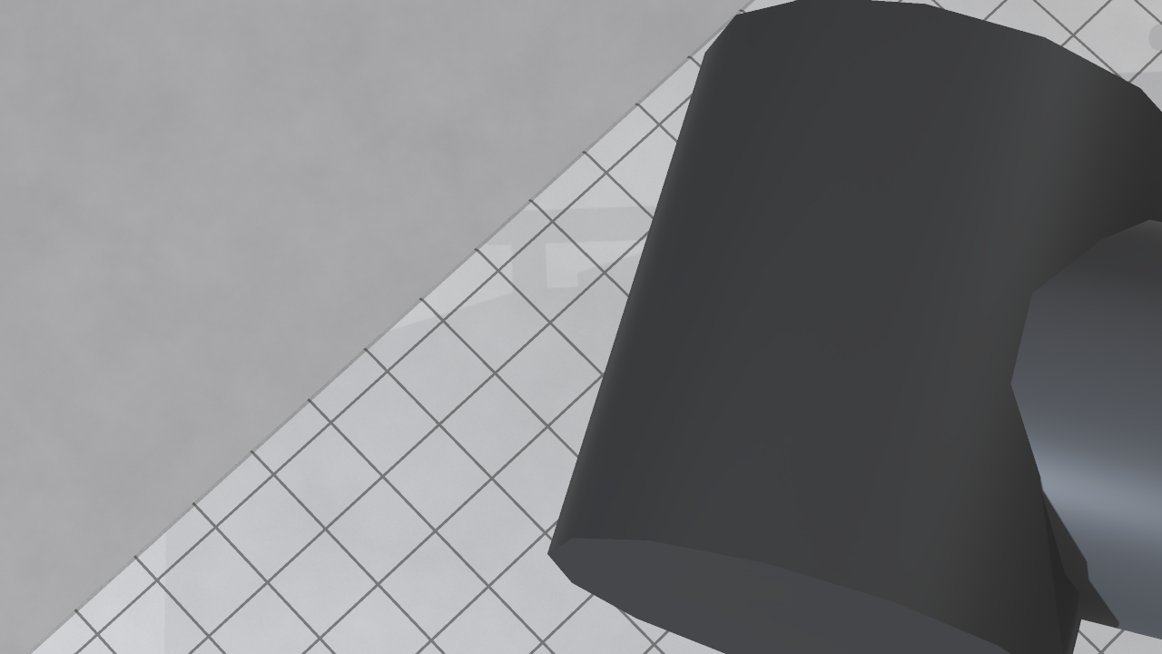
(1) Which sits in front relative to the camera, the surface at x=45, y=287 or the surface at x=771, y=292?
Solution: the surface at x=771, y=292
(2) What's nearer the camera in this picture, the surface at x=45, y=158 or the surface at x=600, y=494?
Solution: the surface at x=600, y=494
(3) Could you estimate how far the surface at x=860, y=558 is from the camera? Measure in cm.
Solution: 35.0 centimetres
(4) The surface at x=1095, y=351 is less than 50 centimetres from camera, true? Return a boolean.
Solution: true
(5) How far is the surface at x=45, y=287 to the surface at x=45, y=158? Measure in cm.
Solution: 9.4 centimetres
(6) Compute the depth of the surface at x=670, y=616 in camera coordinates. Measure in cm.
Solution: 41.2 centimetres
